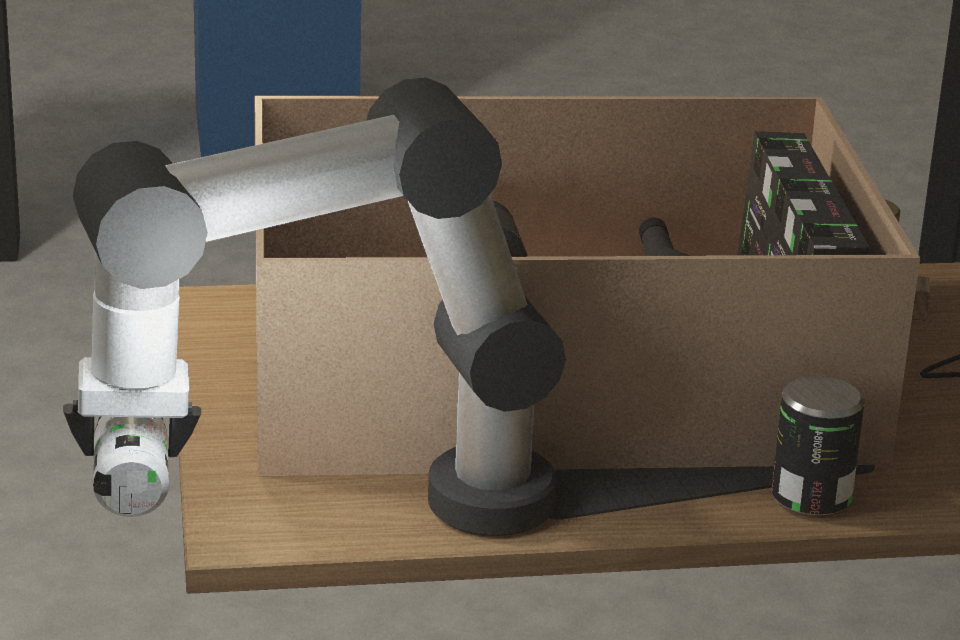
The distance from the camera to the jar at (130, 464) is 6.1 ft.
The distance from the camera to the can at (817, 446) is 6.6 ft.
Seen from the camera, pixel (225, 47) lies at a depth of 14.5 ft.
